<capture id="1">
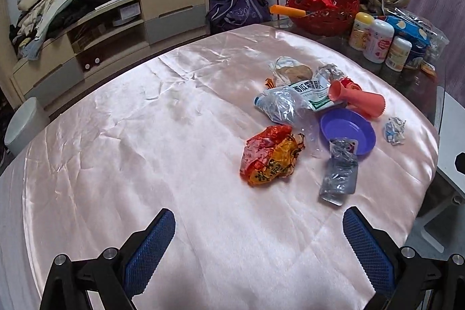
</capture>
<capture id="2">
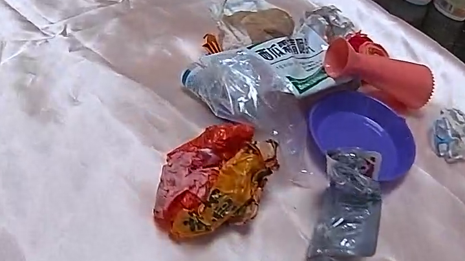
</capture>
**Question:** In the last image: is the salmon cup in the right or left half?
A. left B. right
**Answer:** B. right

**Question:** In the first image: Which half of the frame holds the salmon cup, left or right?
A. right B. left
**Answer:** A. right

